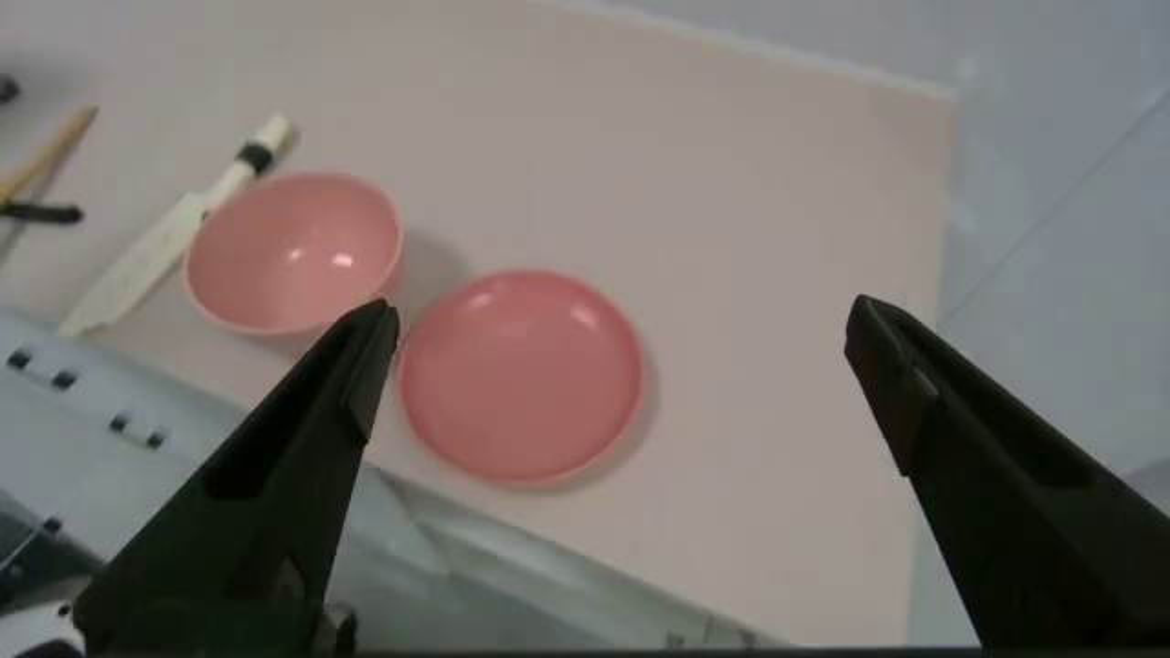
Give your best guess for how wide the pink plate at pixel (521, 373) is.
A) 17.0 centimeters
B) 27.9 centimeters
=> A)
Next, the distance between the white knife at pixel (174, 231) and the pink bowl at pixel (295, 251).
A) 12.3 centimeters
B) 20.6 centimeters
C) 34.4 centimeters
=> A)
